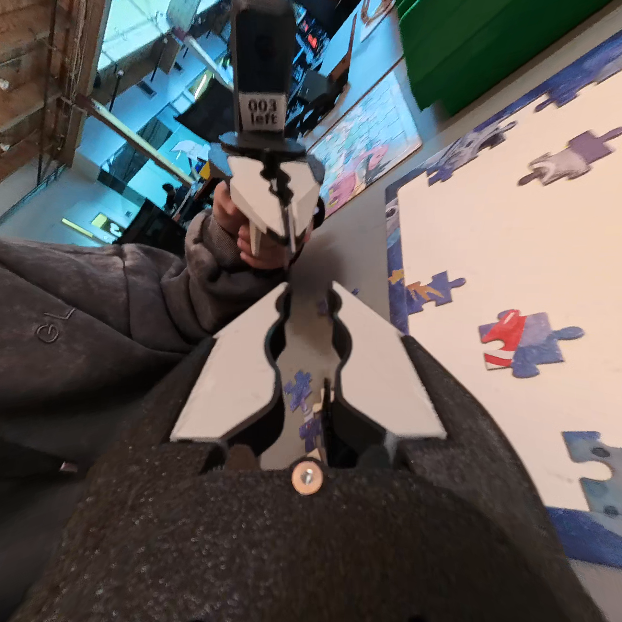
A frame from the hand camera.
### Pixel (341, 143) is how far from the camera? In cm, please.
48 cm.

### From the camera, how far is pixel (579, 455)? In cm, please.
10 cm.

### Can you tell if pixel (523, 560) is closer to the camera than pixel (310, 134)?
Yes.

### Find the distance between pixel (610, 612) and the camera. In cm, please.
8 cm.

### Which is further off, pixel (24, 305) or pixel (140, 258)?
Pixel (140, 258).

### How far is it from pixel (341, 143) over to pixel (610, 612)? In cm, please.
56 cm.

